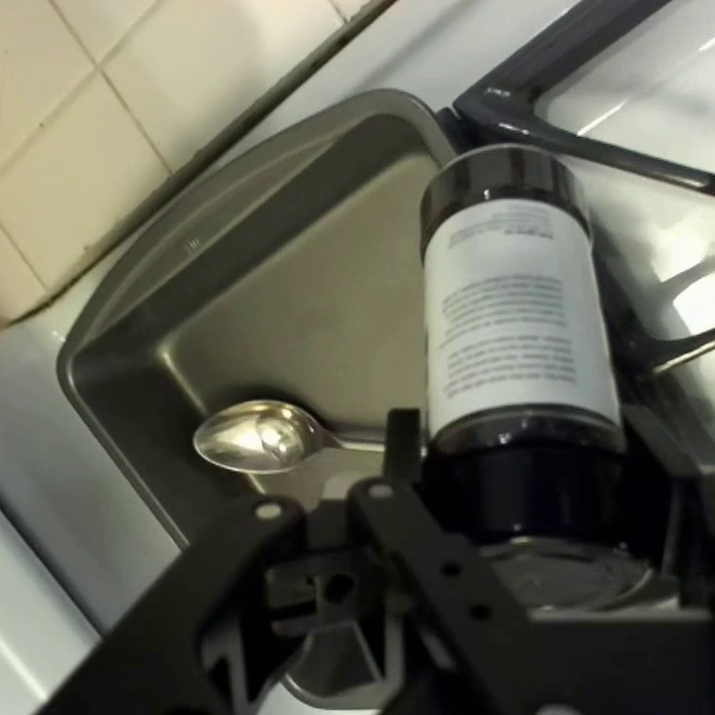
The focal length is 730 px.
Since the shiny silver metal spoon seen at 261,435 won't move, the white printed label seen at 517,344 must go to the left in the image to meet it.
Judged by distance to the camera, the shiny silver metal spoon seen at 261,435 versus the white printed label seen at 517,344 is farther.
